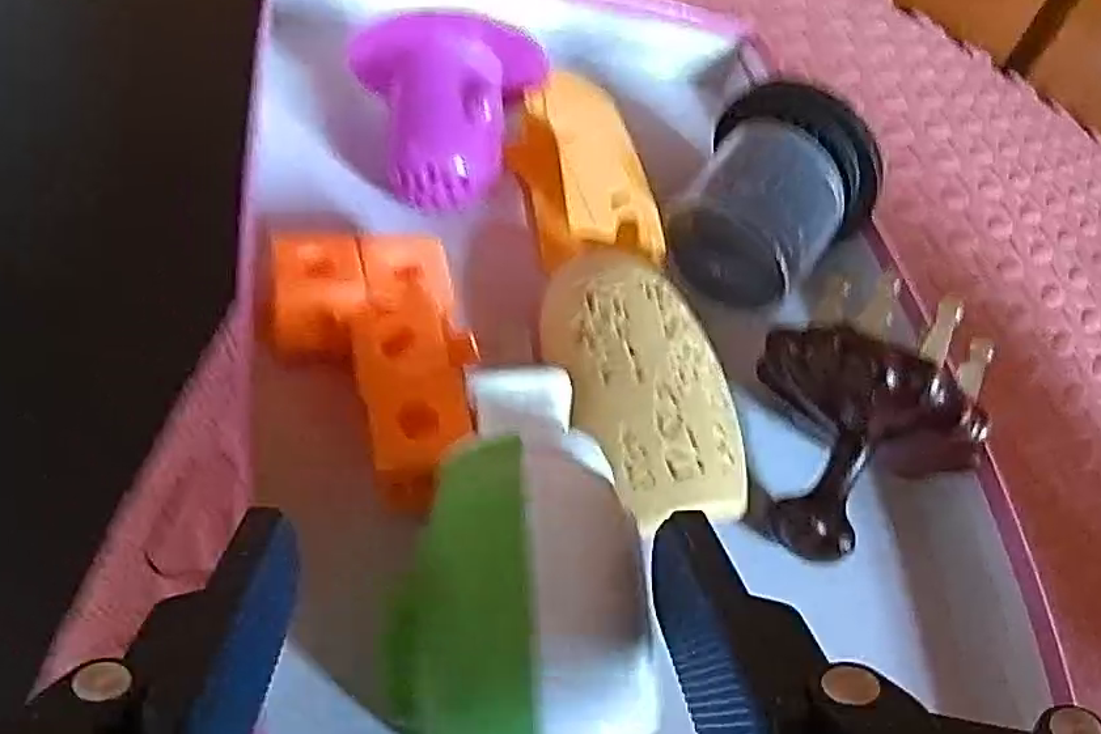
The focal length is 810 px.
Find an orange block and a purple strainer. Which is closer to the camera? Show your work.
Orange block: at (321, 288), depth ≈ 17.2 cm
Purple strainer: at (445, 75), depth ≈ 20.6 cm
Depths: 17.2 < 20.6
Closer: orange block
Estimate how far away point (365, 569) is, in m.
0.156
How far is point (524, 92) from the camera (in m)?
0.221
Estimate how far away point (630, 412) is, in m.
0.167
